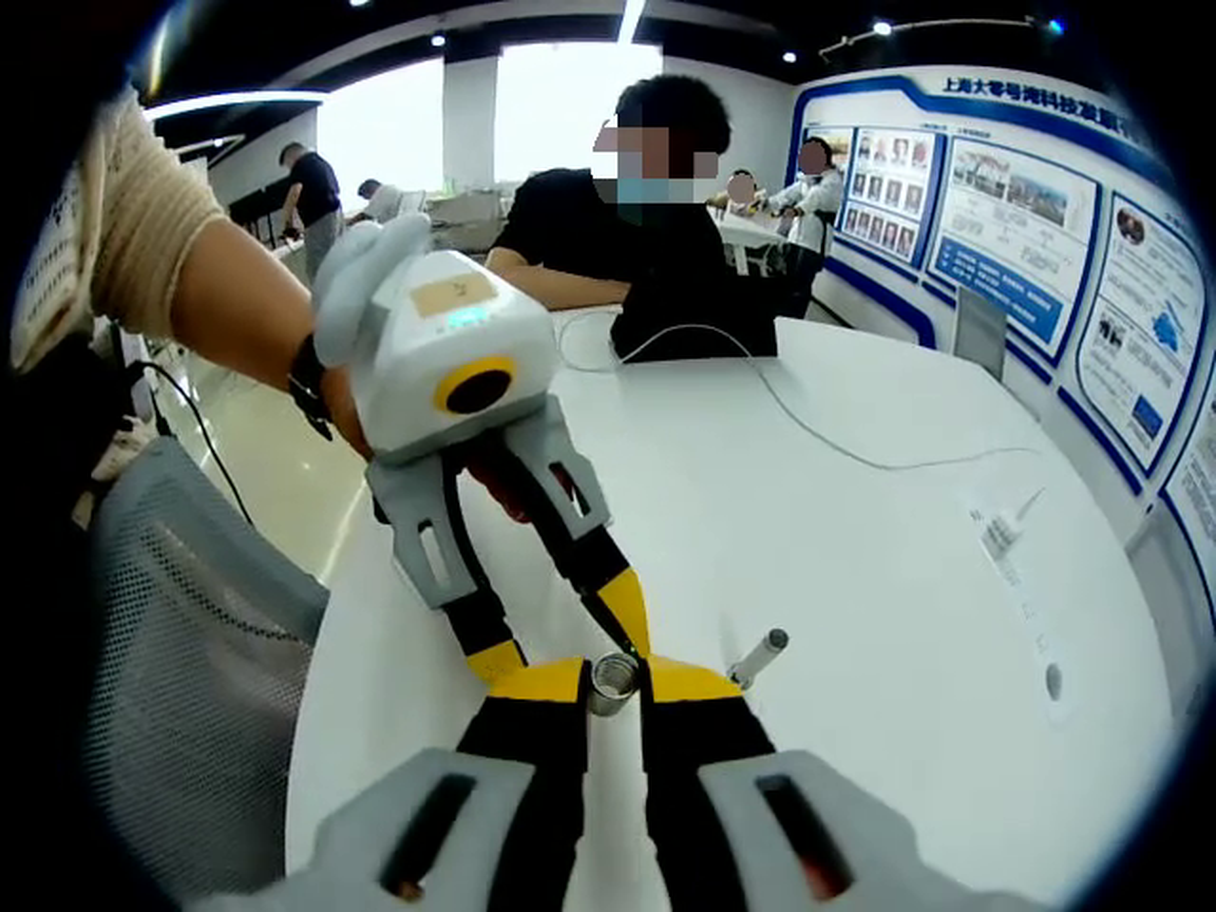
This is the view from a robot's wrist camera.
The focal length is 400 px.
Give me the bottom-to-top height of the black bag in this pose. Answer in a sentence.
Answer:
It's 10.0 cm tall.
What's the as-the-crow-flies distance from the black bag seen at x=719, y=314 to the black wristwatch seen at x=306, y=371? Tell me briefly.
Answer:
44.2 cm
